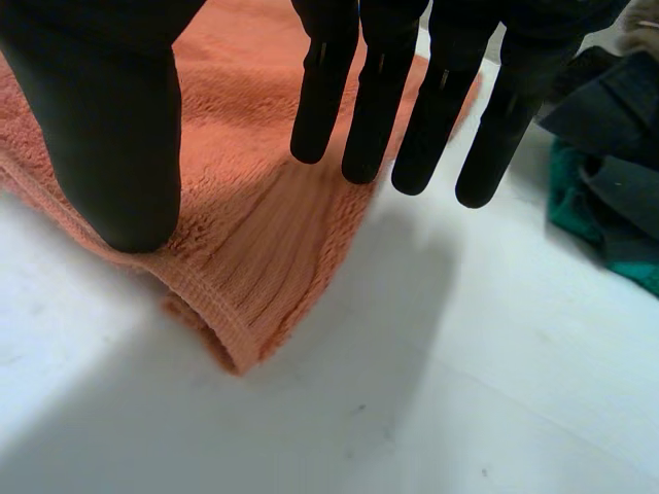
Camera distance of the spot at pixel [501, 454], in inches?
4.9 inches
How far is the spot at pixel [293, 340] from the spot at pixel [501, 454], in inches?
2.9 inches
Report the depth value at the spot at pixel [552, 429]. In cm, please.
13.6 centimeters
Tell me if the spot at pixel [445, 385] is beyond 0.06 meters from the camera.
Yes
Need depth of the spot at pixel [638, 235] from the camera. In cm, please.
19.9 centimeters
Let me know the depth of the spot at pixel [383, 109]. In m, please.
0.132 meters
